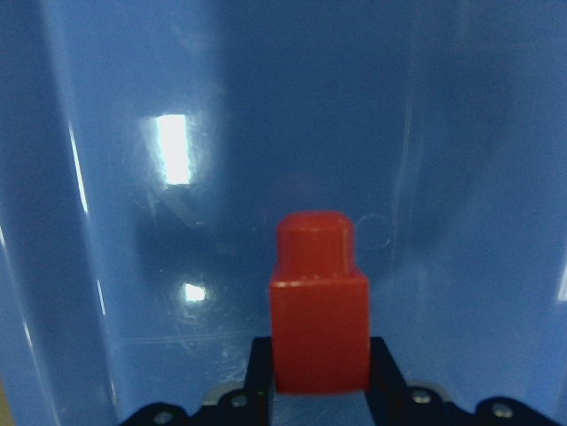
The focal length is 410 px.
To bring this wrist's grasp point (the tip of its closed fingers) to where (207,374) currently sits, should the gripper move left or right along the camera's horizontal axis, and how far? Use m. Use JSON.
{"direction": "left", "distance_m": 0.047}

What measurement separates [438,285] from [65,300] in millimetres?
148

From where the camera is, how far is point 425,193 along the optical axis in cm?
16.3

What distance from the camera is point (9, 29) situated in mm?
113

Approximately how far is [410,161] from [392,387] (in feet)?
0.267

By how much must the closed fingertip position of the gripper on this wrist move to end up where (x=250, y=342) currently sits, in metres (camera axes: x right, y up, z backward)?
(-0.028, 0.003, -0.015)

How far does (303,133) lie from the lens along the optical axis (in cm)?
14.8

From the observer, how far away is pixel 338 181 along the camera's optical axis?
0.511 feet

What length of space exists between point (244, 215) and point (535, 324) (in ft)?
0.483

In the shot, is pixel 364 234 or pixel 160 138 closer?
pixel 160 138

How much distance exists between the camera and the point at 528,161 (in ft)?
0.536

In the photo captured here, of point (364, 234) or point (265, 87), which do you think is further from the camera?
point (364, 234)

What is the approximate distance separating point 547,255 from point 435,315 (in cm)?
5.5

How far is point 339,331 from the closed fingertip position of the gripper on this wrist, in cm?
3.6

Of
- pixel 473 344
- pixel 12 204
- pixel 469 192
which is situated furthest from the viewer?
pixel 473 344

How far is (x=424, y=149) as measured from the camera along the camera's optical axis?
0.512 ft

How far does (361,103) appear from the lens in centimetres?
14.7

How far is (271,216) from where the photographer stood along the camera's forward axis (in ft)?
0.515

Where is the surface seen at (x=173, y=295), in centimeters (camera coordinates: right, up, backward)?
(-4.5, -3.3, -16.3)

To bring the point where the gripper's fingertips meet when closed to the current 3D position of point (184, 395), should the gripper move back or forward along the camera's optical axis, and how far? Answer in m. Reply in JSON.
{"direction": "forward", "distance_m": 0.020}

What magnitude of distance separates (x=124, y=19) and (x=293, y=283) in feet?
0.320

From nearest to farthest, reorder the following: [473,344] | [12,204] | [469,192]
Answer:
[12,204]
[469,192]
[473,344]

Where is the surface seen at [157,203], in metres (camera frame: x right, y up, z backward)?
(-0.047, 0.003, -0.149)

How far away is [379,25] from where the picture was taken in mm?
138

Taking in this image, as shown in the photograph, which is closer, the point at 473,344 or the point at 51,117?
the point at 51,117

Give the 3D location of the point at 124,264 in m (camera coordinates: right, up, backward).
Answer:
(-0.062, -0.020, -0.156)

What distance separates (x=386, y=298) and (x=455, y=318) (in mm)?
36
